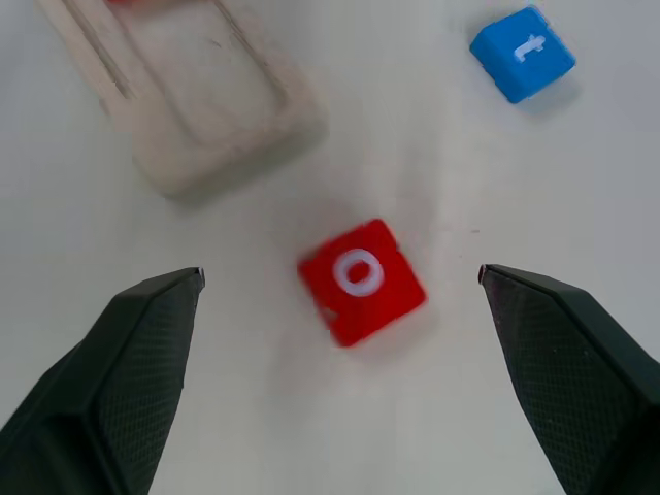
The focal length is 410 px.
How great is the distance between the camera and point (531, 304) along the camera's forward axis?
0.080m

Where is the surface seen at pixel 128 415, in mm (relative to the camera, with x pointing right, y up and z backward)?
(-31, -27, -64)

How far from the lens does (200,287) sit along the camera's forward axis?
105 millimetres

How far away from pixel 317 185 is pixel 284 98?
0.039 meters

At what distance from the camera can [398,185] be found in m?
0.166

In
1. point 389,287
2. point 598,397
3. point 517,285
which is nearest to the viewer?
point 598,397

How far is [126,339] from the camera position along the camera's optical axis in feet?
0.211

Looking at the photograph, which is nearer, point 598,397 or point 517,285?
point 598,397

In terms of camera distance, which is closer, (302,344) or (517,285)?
(517,285)

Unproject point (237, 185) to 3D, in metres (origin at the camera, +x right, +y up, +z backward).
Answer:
(-0.033, 0.024, -0.154)

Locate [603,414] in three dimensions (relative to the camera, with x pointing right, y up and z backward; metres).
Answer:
(0.043, -0.026, -0.062)

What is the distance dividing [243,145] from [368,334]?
0.279ft

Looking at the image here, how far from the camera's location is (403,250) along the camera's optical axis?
15.8 centimetres

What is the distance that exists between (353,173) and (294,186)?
25 millimetres

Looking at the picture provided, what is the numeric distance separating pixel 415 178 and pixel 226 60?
9.1 centimetres

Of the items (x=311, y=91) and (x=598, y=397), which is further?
(x=311, y=91)

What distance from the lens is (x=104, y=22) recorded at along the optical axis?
16.0cm

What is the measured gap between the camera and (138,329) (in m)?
0.067

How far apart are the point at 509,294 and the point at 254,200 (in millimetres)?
97

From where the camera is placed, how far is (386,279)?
144 mm

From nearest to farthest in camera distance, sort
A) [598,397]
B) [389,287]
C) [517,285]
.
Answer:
[598,397]
[517,285]
[389,287]

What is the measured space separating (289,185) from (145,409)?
103 mm

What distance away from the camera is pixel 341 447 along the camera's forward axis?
14.1cm
